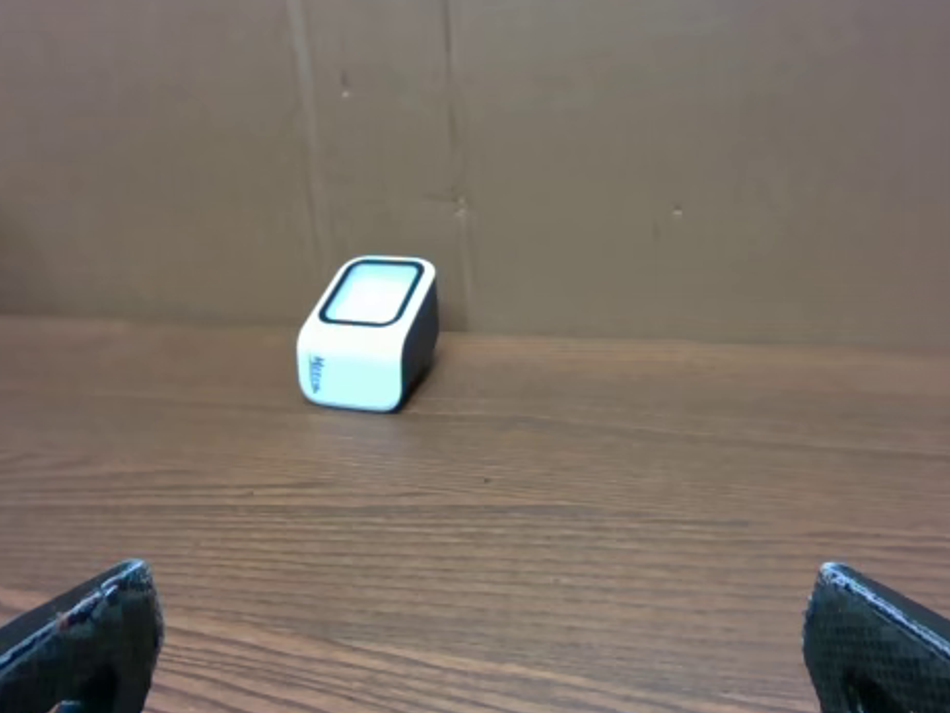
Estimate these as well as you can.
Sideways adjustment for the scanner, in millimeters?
Left by 86 mm.
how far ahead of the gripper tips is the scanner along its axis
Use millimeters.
404 mm.
